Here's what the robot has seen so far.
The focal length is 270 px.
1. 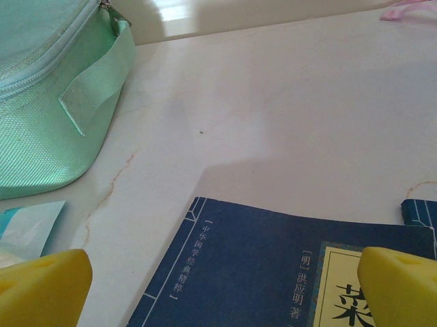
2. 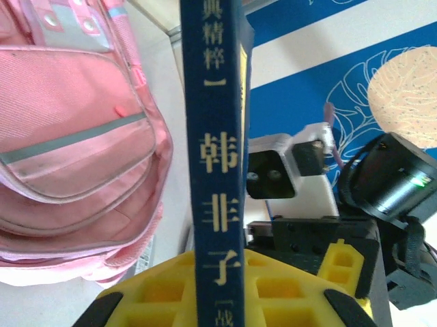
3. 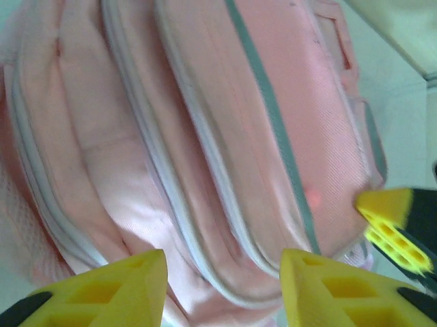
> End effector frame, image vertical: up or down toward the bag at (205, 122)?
up
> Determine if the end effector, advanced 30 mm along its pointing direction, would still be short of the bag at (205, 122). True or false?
True
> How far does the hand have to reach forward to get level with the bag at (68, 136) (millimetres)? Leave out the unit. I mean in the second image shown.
168
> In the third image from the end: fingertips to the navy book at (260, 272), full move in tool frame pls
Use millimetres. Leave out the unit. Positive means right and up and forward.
[+20, -39, +31]
